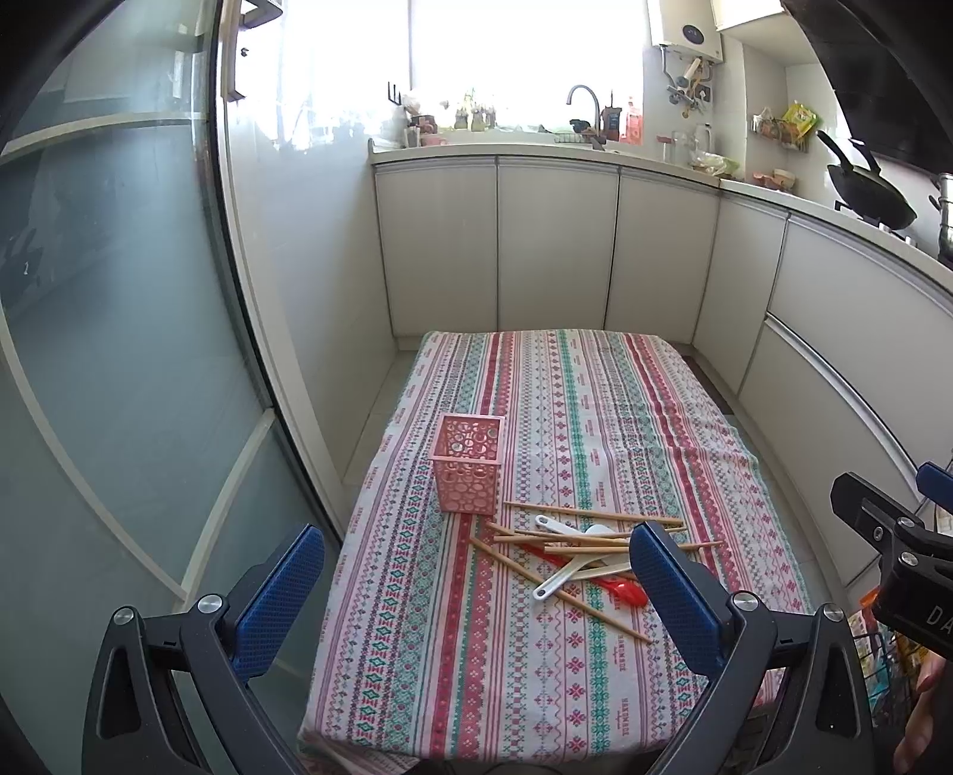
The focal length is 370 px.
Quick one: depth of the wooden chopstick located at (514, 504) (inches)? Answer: I'd estimate 18.1 inches.
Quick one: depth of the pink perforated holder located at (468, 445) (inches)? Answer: I'd estimate 18.0 inches.
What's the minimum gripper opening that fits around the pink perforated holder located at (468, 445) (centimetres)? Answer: Somewhere near 7.3 centimetres.
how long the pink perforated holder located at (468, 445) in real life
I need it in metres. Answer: It measures roughly 0.120 metres.
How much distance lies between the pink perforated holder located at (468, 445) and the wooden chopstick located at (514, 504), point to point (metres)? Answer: Approximately 0.096 metres.
